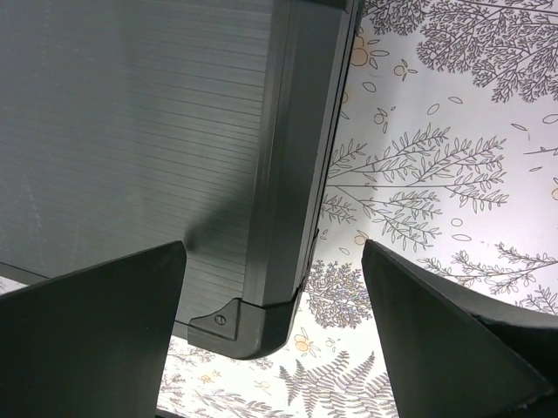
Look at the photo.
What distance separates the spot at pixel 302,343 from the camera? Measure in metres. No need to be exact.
0.29 metres.
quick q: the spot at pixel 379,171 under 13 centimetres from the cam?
No.
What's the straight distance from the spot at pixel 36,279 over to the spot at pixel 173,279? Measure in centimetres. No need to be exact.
12 centimetres or so.
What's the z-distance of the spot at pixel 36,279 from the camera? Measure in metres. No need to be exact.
0.20 metres.
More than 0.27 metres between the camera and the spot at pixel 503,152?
No.
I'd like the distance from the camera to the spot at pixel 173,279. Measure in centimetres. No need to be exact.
That's 13 centimetres.
